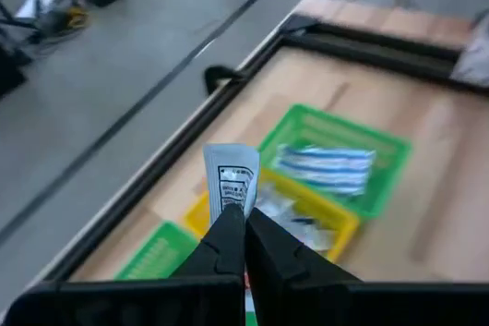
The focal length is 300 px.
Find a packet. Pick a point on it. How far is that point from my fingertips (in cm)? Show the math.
Where the fingertips would meet: at (247, 219), depth ≈ 11.0 cm
Packet: at (232, 159), depth ≈ 11.4 cm
Ahead = object depth − fingertip depth = 11.4 − 11.0 = 0.4 cm
Right of the fingertips ≈ -0.5 cm
Down from the fingertips ≈ -2.2 cm
Total distance = √(ahead² + right² + down²) = √(0.4² + (-0.5)² + (-2.2)²) = 2.3 cm
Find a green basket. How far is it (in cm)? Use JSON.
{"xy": [307, 126], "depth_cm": 41.2}
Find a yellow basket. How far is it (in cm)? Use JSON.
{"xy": [337, 219], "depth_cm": 31.9}
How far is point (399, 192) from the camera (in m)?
0.366
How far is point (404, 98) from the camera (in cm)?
44.7
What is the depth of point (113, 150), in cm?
171.7
